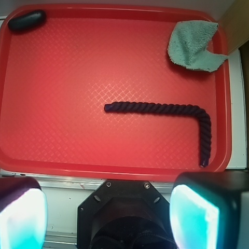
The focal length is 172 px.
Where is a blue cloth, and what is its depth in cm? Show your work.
Location: (192, 43)
Endpoints: (195, 70), (201, 20)
Size in the image = sqrt((201 - 195)^2 + (70 - 20)^2) = 50 px
Actual size ≈ 8.2 cm
Distance from the camera = focal length * actual size / size in the image = 172 * 8.2 / 50 = 28.2 cm
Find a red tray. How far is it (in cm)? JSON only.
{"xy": [58, 104], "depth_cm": 29.5}
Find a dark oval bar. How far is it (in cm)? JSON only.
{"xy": [27, 21], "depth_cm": 29.7}
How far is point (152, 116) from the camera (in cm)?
28.8
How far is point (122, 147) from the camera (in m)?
0.285
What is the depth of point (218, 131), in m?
0.280
